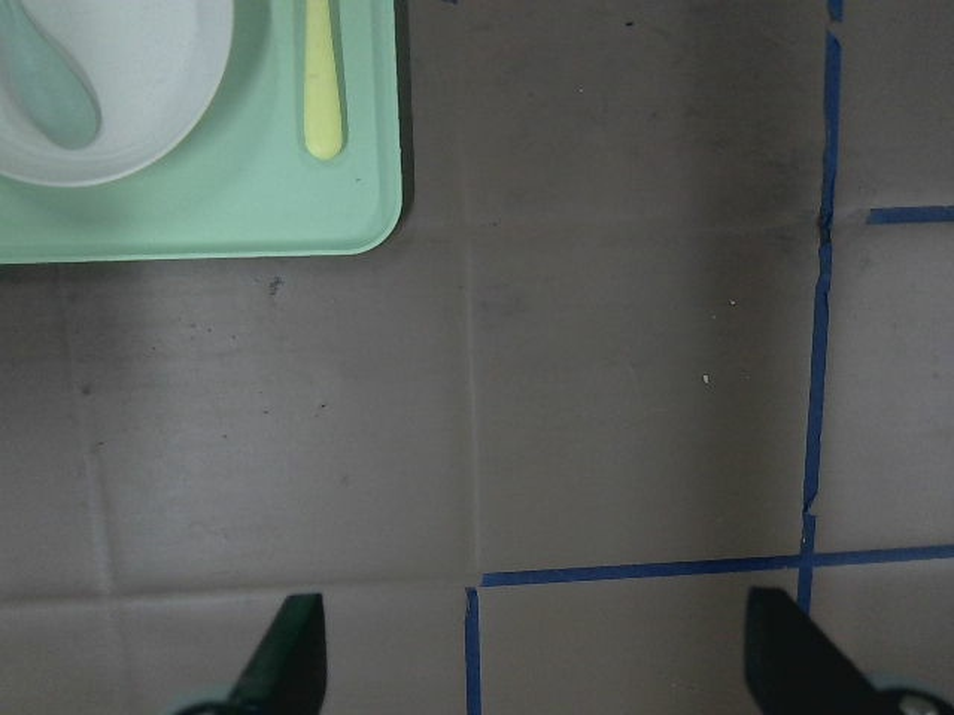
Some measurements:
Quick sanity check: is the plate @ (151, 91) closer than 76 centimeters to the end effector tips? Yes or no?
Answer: yes
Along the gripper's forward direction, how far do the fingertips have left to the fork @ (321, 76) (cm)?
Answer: 26.7 centimeters
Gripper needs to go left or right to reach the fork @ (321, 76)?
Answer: left
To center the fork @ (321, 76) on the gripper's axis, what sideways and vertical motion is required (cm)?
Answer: 10.8 centimeters to the left; 19.8 centimeters up
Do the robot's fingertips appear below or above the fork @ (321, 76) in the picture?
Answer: below
